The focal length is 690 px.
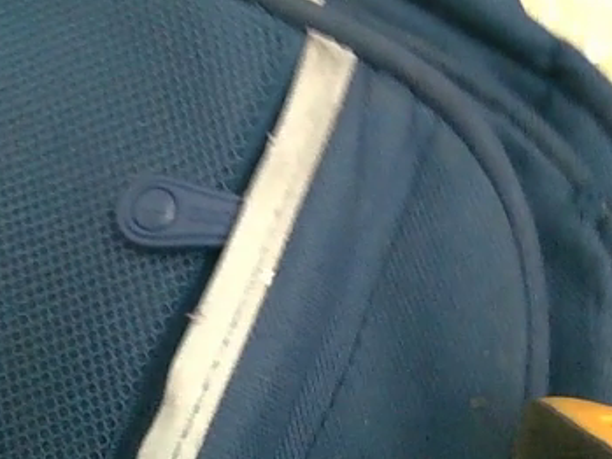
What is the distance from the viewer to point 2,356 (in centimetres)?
12.4

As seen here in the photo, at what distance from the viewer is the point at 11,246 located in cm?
12.9

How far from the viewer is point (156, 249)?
5.21 inches

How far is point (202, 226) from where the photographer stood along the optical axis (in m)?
0.134

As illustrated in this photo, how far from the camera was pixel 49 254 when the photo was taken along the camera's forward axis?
0.129 m

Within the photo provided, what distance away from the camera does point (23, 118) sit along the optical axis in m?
0.136

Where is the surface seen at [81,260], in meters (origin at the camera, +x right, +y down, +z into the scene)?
(-0.044, 0.006, 0.130)

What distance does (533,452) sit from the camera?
96 mm

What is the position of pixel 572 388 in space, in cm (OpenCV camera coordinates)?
(5.6, 3.4, 15.9)

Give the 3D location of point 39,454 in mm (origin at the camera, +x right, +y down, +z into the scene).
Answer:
(-49, 41, 122)

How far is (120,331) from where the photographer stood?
0.128 meters

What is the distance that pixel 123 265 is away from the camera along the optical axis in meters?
0.131
